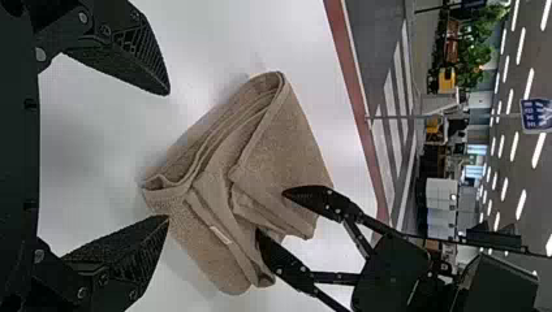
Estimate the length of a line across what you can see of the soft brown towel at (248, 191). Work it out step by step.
Real size: about 20.4 cm
Endpoints: (182, 246), (313, 138)
Apparent size = sqrt((313 - 182)^2 + (246 - 138)^2) = 170 px
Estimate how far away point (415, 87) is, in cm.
685.6
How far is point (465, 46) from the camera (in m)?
8.91
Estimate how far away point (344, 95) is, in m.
0.62
